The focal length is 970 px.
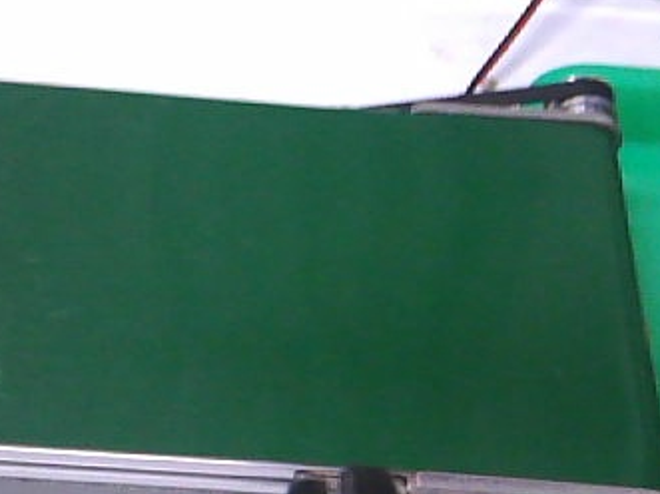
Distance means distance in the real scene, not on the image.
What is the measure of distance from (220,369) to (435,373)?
0.219 ft

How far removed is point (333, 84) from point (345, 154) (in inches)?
4.50

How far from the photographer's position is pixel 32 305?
1.021 ft

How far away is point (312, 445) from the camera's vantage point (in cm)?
28.7

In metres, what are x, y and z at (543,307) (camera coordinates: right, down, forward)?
(0.069, 0.020, 0.315)

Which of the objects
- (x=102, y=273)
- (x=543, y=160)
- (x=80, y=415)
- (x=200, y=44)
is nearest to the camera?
(x=80, y=415)

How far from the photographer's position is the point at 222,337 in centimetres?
30.7

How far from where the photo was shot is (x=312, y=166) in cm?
34.7

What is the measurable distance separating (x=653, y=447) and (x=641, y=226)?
0.150 meters

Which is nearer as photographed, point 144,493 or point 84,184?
point 144,493

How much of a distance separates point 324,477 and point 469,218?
10.6 cm

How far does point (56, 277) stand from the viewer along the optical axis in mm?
317

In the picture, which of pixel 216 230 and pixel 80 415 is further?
pixel 216 230

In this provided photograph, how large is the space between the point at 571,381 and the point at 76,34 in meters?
0.292

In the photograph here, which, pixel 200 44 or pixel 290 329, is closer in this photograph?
pixel 290 329

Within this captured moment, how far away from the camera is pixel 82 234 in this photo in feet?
1.073

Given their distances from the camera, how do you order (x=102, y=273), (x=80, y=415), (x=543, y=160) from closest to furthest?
1. (x=80, y=415)
2. (x=102, y=273)
3. (x=543, y=160)

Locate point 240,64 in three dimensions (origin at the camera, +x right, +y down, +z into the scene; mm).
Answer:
(-42, -85, 461)

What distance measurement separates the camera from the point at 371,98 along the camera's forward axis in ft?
1.481

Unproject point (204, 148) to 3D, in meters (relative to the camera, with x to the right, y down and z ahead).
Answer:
(-0.045, -0.035, 0.350)

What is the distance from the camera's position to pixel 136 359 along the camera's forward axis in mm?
301

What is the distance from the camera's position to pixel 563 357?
0.305 meters

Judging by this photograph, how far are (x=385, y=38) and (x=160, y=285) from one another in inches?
8.26
